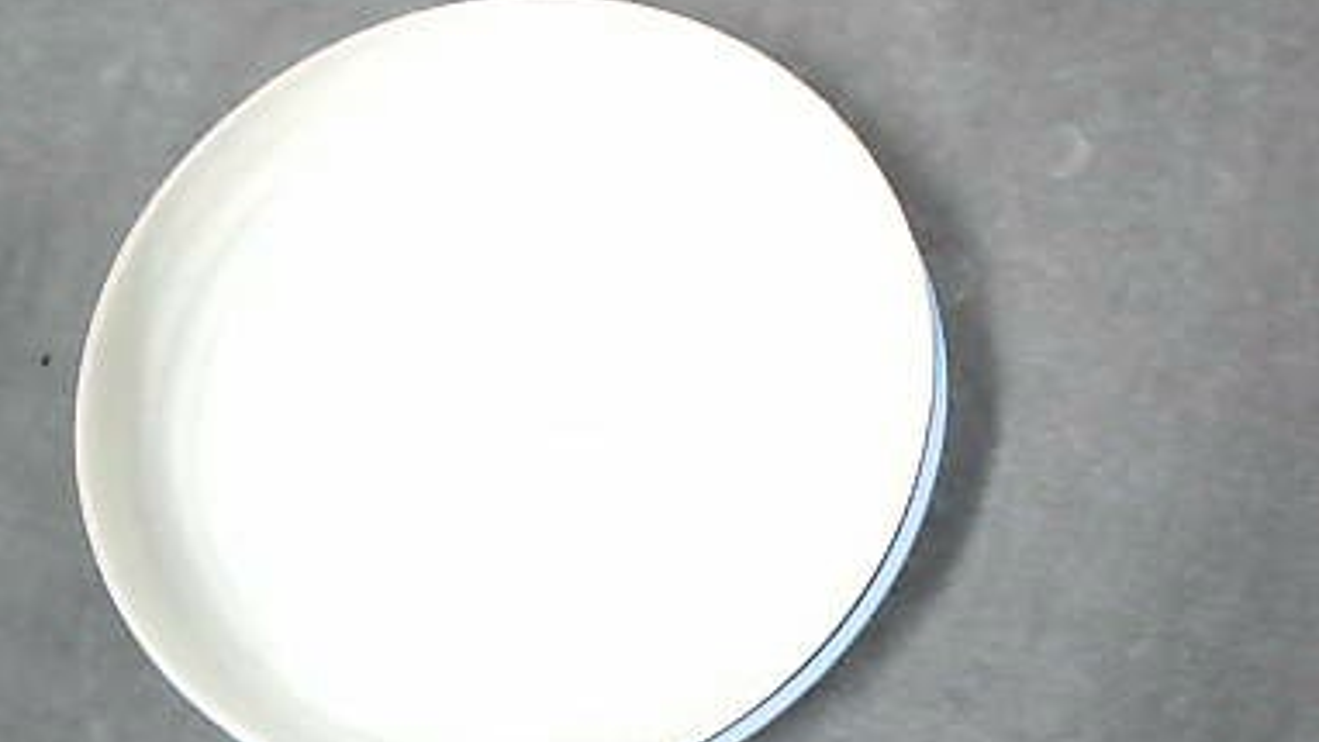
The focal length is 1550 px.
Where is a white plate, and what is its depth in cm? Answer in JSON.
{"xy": [502, 395], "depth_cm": 39.0}
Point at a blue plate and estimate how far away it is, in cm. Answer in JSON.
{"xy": [927, 446], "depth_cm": 33.6}
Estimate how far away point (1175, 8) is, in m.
0.392
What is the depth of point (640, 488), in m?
0.372
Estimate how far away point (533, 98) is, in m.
0.407
